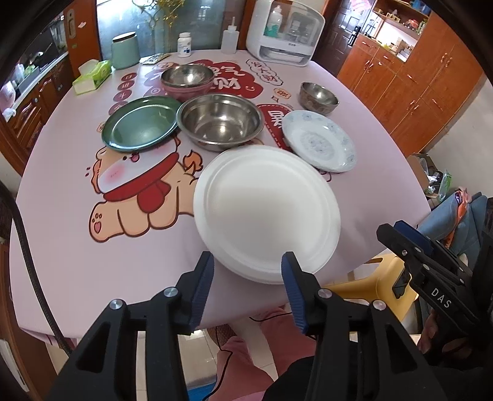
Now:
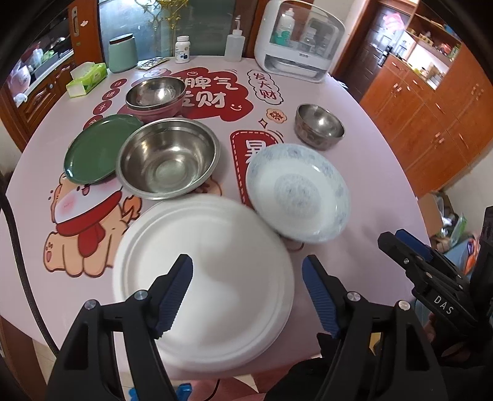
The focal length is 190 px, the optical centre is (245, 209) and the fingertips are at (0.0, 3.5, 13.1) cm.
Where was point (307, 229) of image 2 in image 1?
[330, 166]
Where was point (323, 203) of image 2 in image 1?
[335, 149]
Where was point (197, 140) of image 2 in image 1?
[237, 109]
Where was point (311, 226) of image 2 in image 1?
[332, 164]
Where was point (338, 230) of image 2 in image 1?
[350, 165]
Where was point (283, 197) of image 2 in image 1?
[309, 147]
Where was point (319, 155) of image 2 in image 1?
[325, 118]
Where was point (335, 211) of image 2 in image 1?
[345, 154]
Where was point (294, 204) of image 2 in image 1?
[317, 150]
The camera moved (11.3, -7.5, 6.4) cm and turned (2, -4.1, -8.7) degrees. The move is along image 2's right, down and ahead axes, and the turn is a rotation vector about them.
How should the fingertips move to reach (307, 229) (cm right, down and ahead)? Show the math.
In image 1: (330, 166)
Lens distortion: too large to triangulate
Depth by eye: about 27.1 cm
Right of the camera: about 9.3 cm
Down from the camera: about 3.0 cm
Offset = (right, down, depth) - fingertips = (9.3, 3.0, 27.1) - (0.0, 3.5, 13.1) = (9.3, -0.5, 14.0) cm
If I closed now, would that point be between the fingertips? no
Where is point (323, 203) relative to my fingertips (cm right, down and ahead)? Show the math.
In image 1: (335, 149)
Lens distortion: too large to triangulate
Depth by eye: about 29.7 cm
Right of the camera: about 13.0 cm
Down from the camera: about -1.0 cm
Offset = (right, down, depth) - fingertips = (13.0, -1.0, 29.7) - (0.0, 3.5, 13.1) = (13.0, -4.5, 16.6) cm
If I closed now, would that point be between the fingertips? no
